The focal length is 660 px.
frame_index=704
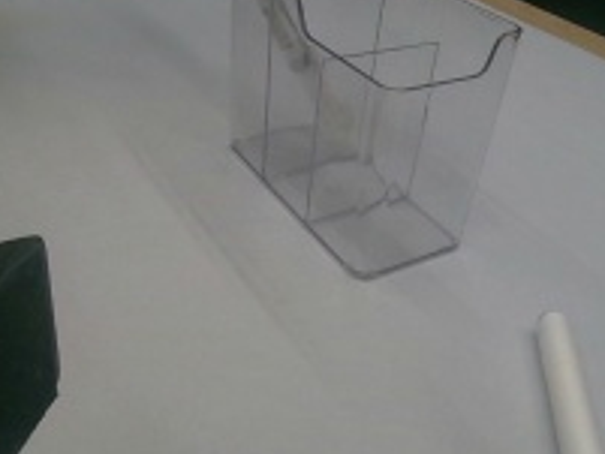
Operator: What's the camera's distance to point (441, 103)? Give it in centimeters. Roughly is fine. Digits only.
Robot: 24
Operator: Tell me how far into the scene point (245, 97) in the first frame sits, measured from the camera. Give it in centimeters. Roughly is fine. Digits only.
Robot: 32
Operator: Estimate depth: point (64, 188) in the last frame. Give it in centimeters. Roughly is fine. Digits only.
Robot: 31
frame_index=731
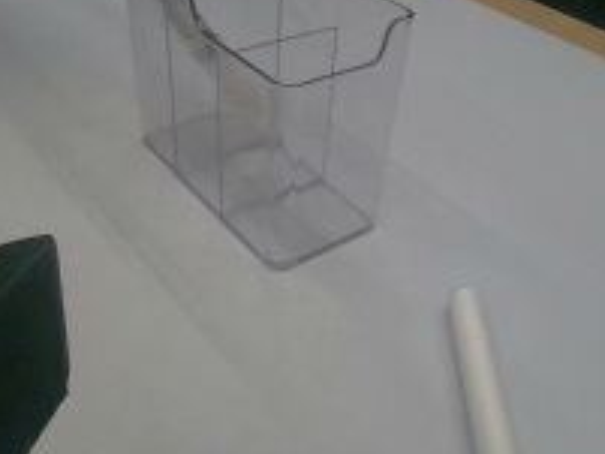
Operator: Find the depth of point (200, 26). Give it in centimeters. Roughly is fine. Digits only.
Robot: 25
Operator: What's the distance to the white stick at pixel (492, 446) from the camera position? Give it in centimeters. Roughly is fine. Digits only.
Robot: 21
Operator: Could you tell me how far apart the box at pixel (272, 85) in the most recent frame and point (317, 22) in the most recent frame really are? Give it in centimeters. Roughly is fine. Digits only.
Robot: 7
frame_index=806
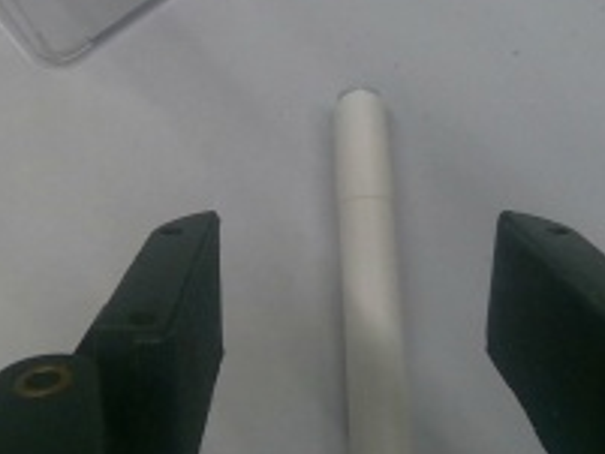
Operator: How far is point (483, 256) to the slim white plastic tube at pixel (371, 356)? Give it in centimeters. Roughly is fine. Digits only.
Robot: 4
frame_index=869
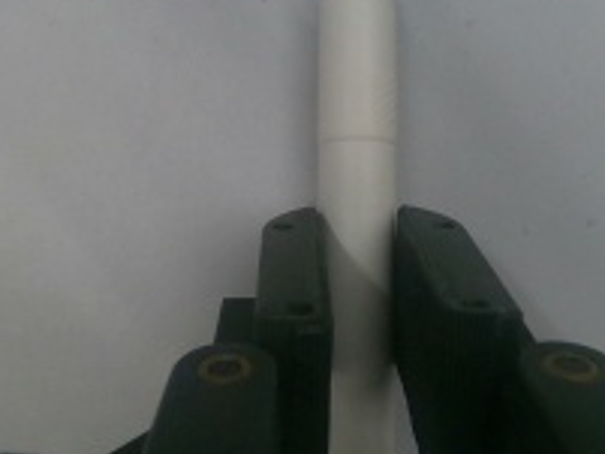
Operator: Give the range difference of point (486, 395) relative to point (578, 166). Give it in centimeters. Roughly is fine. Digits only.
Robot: -5
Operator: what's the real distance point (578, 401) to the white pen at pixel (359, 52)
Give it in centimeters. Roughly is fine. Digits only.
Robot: 5
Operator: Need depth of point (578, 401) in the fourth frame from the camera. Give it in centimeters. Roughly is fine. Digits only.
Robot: 6
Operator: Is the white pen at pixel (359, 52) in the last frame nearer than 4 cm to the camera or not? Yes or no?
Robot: No
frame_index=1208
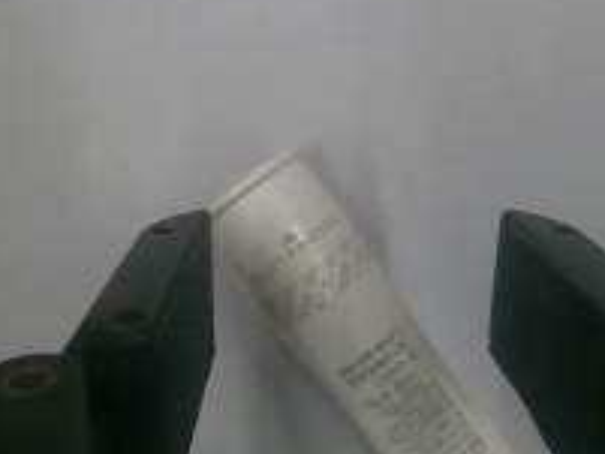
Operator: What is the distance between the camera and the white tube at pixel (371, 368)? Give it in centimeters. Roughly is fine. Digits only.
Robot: 11
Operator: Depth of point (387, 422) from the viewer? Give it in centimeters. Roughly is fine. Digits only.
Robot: 11
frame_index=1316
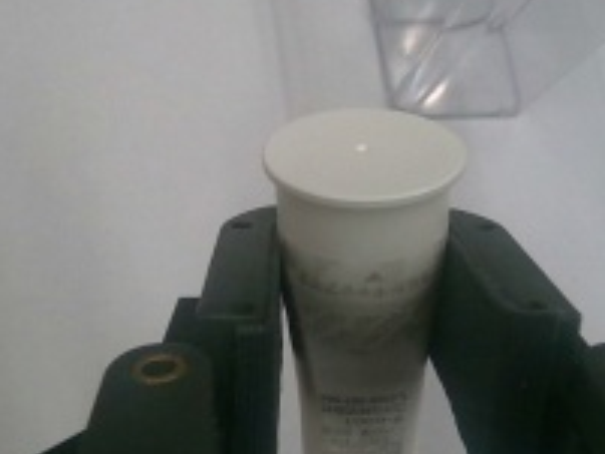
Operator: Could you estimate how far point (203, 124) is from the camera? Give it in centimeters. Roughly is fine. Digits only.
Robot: 24
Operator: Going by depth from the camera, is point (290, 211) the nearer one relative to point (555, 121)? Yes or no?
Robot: Yes
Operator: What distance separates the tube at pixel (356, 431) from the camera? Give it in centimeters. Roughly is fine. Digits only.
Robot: 10
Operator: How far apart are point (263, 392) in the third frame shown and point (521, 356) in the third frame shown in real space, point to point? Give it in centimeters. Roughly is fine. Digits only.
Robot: 7
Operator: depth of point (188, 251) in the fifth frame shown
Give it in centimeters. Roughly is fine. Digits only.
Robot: 9
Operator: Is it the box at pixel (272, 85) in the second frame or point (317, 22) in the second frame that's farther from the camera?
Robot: point (317, 22) in the second frame
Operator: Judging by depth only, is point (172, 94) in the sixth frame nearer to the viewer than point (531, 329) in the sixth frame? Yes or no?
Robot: No
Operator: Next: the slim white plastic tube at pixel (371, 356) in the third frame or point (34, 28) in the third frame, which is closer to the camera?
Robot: slim white plastic tube at pixel (371, 356) in the third frame
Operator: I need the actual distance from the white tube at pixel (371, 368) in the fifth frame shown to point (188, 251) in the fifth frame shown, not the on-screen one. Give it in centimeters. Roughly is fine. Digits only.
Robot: 4
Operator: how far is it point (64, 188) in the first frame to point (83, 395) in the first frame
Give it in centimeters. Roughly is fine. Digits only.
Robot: 13
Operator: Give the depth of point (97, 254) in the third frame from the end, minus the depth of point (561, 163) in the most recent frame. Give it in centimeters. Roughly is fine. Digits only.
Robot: -16
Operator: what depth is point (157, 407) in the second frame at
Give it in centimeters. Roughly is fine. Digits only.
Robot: 22
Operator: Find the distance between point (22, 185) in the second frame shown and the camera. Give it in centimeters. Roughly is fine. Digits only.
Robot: 31
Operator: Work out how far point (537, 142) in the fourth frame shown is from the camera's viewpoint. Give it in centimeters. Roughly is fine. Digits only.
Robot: 12
